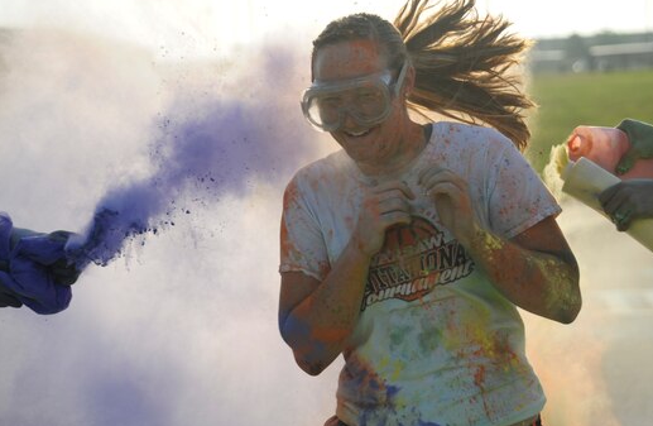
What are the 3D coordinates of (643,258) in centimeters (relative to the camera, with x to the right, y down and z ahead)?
(236, 34, 910)

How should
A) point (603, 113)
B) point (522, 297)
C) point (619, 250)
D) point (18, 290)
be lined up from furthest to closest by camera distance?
point (603, 113), point (619, 250), point (18, 290), point (522, 297)

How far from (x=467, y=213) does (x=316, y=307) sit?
0.39m

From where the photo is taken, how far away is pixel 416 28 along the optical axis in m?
3.33

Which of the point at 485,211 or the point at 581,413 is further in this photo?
the point at 581,413

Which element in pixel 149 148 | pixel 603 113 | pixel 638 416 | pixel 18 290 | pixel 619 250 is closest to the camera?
pixel 18 290

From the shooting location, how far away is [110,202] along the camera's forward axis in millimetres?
3695

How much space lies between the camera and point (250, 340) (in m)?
4.66

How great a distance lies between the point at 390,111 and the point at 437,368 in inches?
22.3

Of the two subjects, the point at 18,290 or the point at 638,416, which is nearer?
the point at 18,290

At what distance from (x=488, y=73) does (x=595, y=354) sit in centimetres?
158

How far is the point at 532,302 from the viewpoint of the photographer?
8.54 feet

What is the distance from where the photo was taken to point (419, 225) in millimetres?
2688

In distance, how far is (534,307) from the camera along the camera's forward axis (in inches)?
103

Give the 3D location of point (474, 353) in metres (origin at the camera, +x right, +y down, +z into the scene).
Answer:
(0.32, 0.30, 2.62)

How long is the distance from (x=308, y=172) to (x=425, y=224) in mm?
331

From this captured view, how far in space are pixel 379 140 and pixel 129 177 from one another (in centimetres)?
137

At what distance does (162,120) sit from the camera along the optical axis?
4.13 m

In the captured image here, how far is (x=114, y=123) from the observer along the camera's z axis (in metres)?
4.46

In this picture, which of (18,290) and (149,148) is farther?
(149,148)

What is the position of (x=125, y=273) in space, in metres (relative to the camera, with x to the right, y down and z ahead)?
(-0.77, 0.23, 4.70)

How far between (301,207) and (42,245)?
2.88 feet

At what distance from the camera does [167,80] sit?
13.8 ft
